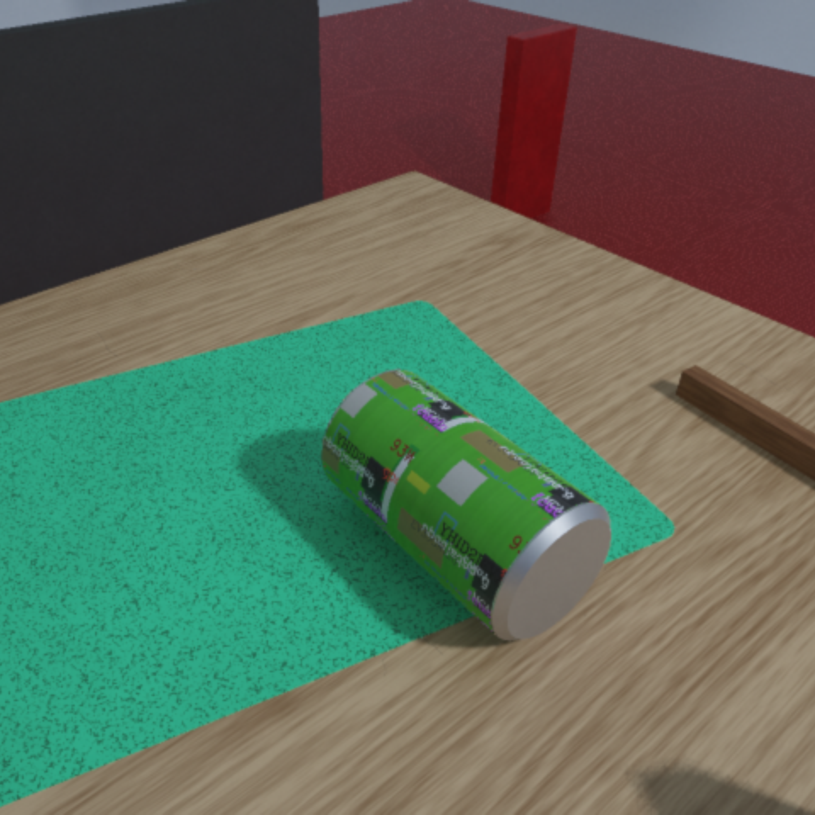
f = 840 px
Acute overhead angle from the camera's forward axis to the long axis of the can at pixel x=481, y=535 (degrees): 41
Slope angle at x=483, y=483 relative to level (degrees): 20
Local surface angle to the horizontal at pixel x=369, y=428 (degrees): 41
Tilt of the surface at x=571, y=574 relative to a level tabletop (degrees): 90
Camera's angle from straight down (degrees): 53
